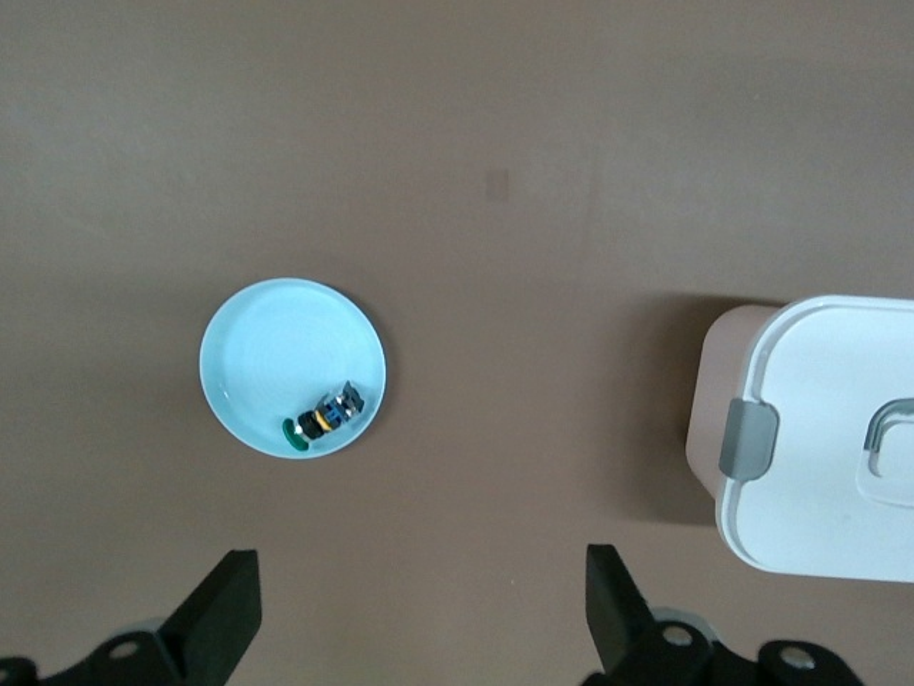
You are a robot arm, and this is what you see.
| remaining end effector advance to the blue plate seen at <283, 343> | 40.0 cm. |
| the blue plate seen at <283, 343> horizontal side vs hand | Left. |
